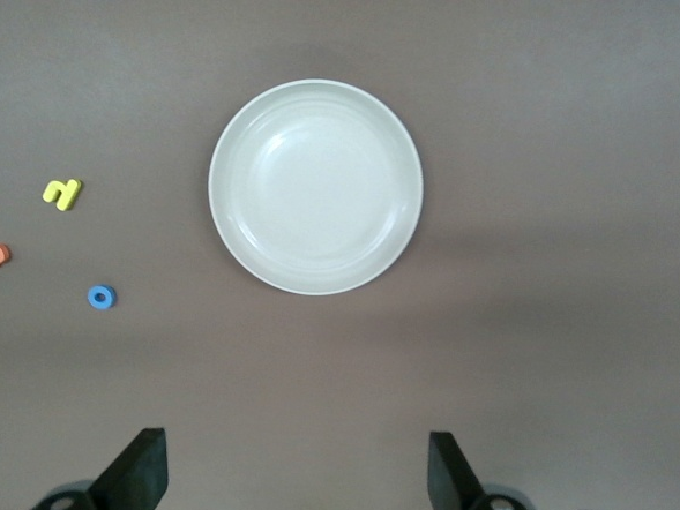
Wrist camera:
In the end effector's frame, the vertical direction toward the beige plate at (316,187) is up.
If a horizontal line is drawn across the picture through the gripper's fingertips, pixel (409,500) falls below it.
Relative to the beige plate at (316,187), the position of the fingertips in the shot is lower.
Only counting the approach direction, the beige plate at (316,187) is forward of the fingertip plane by 11.3 in.
